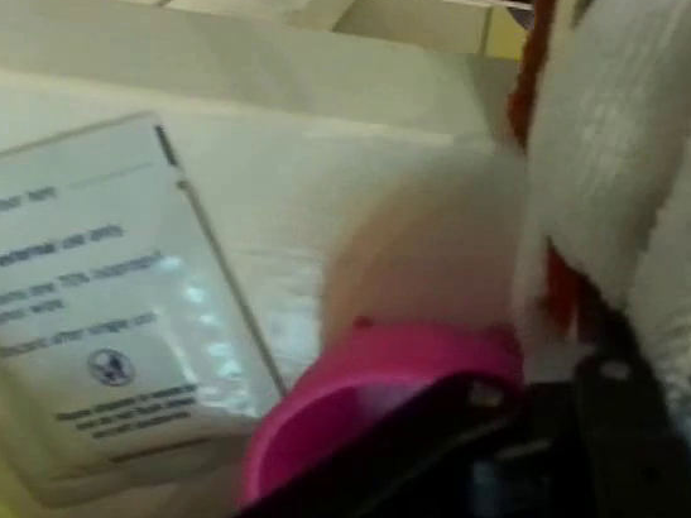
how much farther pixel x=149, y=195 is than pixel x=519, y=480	0.05 m.
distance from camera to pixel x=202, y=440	0.20 m.
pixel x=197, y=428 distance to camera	0.20 m.
